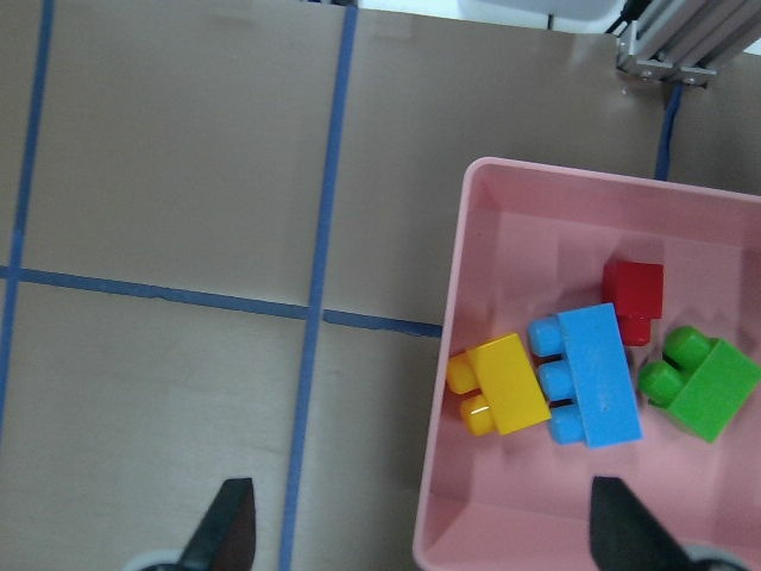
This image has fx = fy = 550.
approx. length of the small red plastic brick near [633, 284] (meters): 0.057
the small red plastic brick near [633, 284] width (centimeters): 3.2
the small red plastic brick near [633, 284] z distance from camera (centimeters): 37.7
